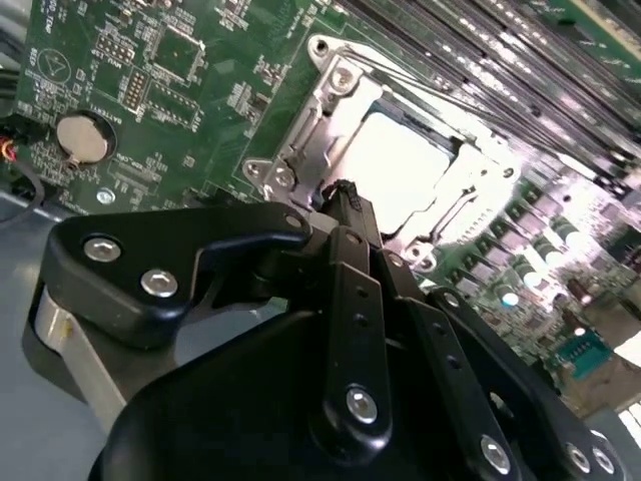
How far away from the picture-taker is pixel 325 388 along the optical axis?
65 mm

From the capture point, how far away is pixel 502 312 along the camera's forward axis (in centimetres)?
21.1

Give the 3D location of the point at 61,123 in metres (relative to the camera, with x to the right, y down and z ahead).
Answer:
(-0.103, -0.046, 0.158)

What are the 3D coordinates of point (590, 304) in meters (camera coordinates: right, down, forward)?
(0.144, 0.035, 0.208)

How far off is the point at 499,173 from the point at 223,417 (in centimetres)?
15.2

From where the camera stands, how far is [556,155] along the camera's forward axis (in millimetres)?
165

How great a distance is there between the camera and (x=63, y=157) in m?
0.168

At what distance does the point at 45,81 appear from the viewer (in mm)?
155

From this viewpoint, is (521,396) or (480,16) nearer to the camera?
(521,396)

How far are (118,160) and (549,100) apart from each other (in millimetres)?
178

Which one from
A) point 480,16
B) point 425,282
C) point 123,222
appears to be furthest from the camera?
point 425,282

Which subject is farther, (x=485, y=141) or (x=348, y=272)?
(x=485, y=141)

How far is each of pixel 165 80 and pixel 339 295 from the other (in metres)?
0.118

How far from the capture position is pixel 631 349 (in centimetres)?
18.4

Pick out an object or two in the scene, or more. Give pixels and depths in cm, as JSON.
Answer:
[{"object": "cpu", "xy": [396, 165], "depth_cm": 16.2}]

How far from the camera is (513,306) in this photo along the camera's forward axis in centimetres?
20.9

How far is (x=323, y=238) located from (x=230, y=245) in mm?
38

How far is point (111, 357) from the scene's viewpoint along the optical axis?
0.069m
